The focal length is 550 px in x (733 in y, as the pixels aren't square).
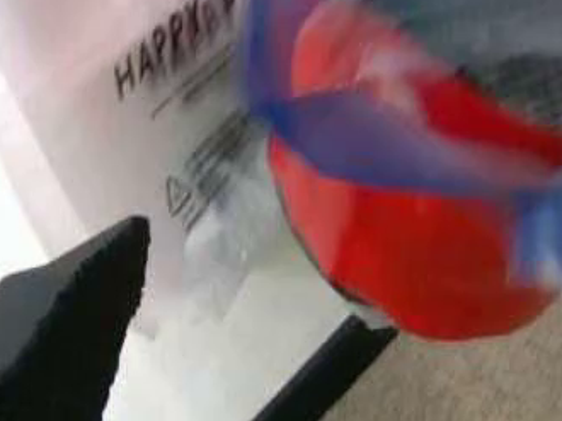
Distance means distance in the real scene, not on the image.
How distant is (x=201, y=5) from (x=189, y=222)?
10.2cm

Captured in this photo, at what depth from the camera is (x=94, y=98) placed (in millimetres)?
314

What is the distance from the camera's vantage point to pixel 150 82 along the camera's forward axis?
0.335 meters

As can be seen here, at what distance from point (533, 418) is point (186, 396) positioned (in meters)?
0.292

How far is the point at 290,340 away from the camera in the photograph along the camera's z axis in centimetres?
50.8

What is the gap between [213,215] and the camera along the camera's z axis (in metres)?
0.362

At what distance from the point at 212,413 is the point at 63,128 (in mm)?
252

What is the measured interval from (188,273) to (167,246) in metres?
0.017

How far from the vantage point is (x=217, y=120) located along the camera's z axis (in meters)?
0.369

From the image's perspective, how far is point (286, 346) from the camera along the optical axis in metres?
0.507

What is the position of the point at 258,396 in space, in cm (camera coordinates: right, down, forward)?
(-2.0, 12.7, 50.4)

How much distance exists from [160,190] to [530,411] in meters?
0.334

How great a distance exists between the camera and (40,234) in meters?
0.306

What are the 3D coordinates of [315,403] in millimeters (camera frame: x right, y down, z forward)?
(35, 139, 529)

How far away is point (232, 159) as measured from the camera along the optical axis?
37.8 cm

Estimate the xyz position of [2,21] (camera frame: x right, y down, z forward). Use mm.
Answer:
(-136, -70, 283)

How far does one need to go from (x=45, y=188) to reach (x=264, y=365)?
0.254 metres

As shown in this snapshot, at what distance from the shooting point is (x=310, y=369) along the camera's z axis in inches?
20.49
